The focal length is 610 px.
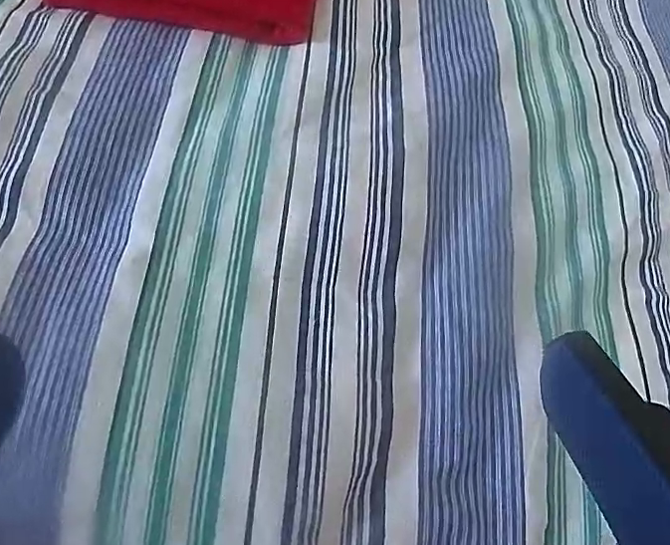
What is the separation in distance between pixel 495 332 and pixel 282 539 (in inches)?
5.60

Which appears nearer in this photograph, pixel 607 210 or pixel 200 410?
pixel 200 410

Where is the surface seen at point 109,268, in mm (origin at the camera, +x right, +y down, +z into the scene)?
(-106, 0, 277)

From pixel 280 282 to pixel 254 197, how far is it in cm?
4.8

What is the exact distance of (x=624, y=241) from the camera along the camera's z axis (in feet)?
1.099

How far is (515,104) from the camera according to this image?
36.1cm

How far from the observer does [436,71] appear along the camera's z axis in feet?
1.183

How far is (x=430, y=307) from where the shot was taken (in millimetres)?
301

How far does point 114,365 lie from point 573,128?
0.299 metres

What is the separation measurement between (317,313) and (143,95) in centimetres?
15.7

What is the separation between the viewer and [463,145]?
340 millimetres

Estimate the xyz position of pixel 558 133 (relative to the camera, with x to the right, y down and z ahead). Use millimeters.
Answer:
(140, -82, 358)

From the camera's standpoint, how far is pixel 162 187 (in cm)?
30.1

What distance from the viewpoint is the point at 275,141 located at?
12.66 inches

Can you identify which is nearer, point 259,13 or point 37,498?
point 37,498

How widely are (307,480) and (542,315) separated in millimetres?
146

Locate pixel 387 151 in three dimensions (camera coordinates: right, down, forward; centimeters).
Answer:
(2.9, -6.5, 33.0)

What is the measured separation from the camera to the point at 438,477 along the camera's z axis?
0.263 m

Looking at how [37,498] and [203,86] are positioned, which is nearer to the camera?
[37,498]

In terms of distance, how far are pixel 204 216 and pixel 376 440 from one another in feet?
0.446

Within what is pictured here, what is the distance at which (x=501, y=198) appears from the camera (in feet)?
1.086
